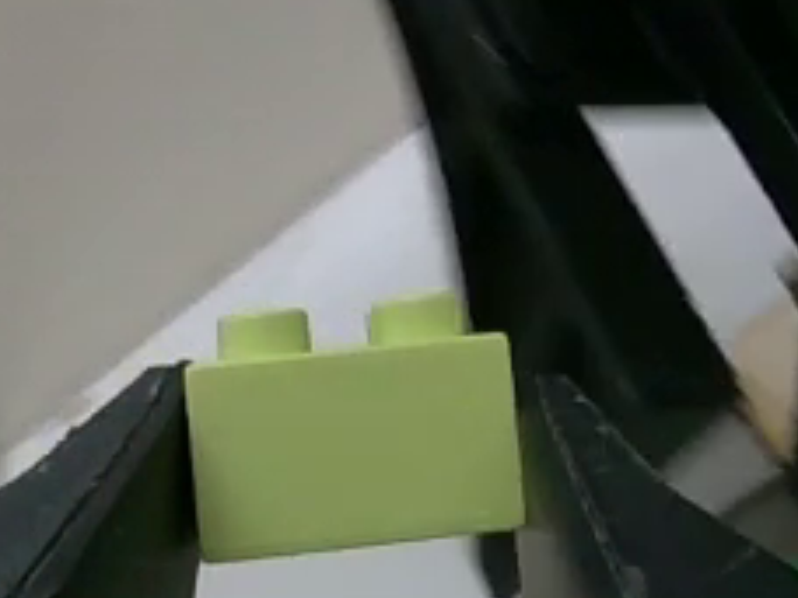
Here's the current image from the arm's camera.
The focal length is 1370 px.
Tell me how far into the scene the pale yellow-green lego at (379,442) sits, measured from the camera. (Unit: centimeters) Leave out the unit. 13.4
What's the end-to-end length of the pale yellow-green lego at (379,442) (centimeters)? Leave out the unit. 3.2
Set the gripper width for the pale yellow-green lego at (379,442): how wide is it (centimeters)? Leave out the unit. 1.9
